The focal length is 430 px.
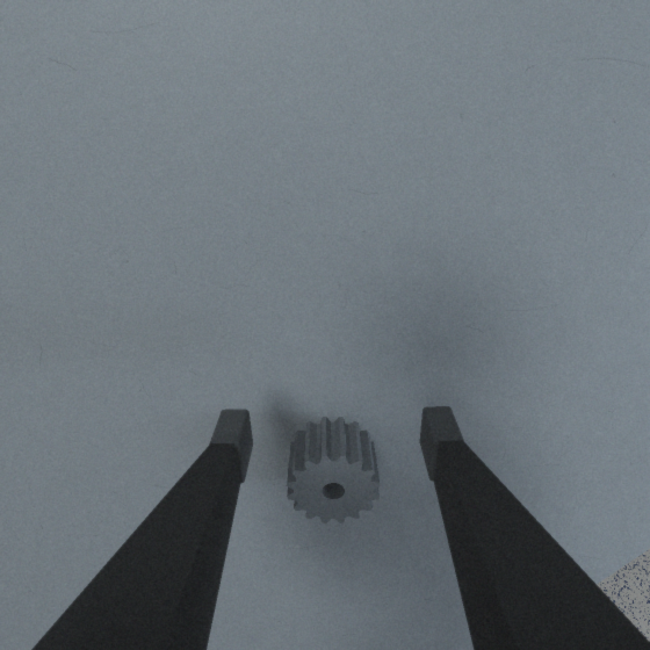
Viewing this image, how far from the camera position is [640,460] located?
186 millimetres

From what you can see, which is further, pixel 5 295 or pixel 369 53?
pixel 5 295

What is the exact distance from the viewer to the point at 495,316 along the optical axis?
6.12 inches

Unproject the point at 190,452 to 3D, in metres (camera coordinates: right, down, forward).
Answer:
(-0.057, 0.054, 0.184)

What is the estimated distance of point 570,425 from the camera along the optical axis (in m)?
0.178

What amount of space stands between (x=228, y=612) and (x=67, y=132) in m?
0.240

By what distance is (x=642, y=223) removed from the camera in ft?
0.461

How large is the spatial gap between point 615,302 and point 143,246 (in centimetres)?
16.5

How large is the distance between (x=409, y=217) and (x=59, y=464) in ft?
0.584

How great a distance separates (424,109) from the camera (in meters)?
0.126

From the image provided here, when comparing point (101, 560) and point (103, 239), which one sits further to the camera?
point (101, 560)

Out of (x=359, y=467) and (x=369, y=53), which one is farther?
(x=359, y=467)

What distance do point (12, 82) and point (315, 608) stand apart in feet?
0.861

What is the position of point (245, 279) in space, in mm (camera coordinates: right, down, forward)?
(-27, -16, 149)

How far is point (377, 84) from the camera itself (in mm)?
123

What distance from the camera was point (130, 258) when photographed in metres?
0.146

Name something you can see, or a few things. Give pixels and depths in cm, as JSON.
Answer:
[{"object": "gear", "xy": [332, 462], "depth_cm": 15.7}]

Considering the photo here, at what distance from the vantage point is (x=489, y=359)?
16.4cm
